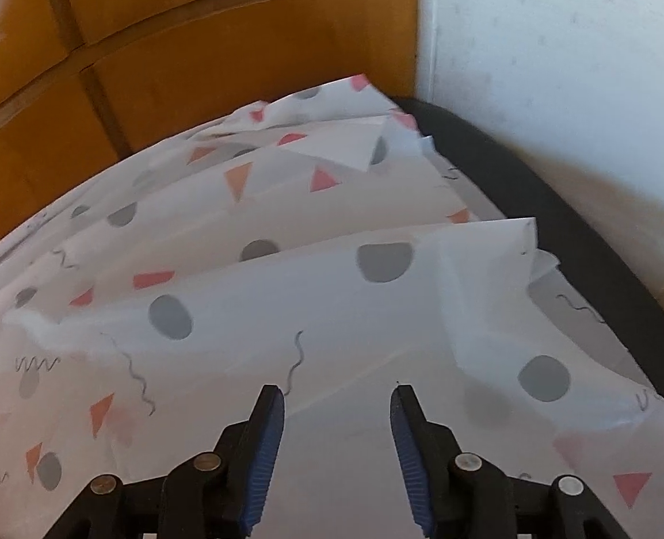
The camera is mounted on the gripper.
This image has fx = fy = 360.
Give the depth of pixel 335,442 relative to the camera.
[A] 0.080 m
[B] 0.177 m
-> B
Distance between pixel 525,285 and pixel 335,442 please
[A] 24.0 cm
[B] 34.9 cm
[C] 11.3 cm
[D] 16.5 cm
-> D
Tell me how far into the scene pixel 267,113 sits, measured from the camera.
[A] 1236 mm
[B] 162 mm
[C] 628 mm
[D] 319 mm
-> D
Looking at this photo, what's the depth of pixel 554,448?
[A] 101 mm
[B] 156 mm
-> B
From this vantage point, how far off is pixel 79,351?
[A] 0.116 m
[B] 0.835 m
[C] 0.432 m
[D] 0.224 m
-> D
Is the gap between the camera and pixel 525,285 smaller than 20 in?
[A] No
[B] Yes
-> B
